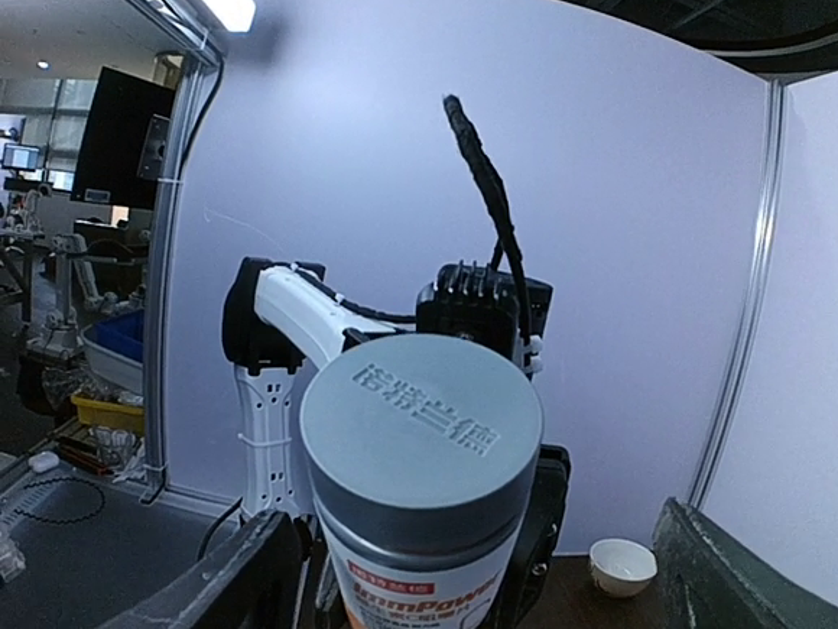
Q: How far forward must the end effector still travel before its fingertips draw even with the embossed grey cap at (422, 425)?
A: 1.3 centimetres
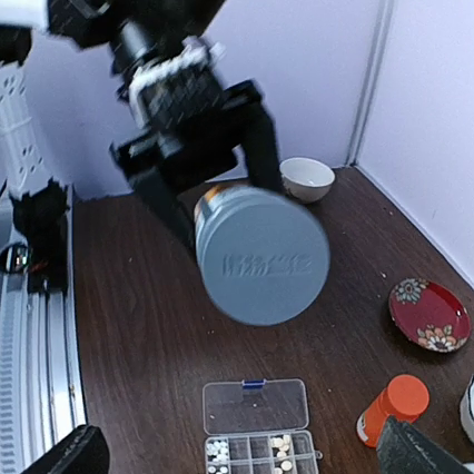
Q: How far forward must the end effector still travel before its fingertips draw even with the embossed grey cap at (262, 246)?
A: 7.1 centimetres
